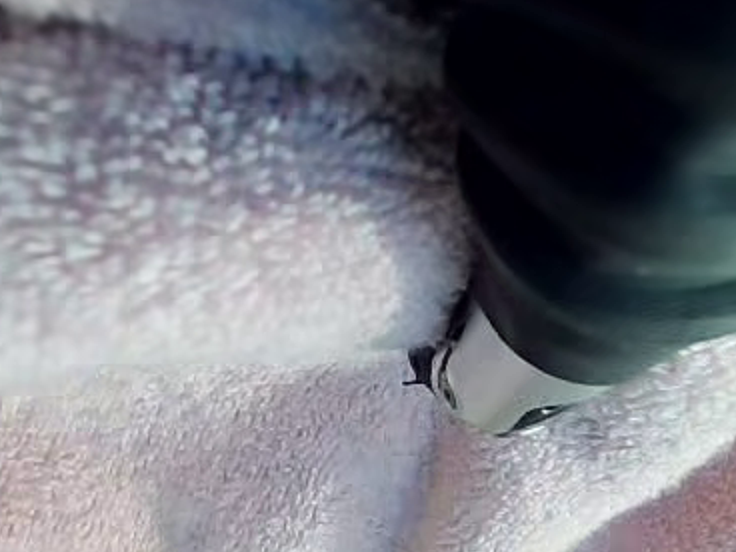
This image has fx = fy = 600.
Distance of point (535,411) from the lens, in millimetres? 86mm.
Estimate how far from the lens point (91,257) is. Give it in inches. 3.2in.
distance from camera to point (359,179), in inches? 3.4in.
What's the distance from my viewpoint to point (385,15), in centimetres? 7.9cm.
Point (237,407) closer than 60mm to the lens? No.
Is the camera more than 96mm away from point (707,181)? No.
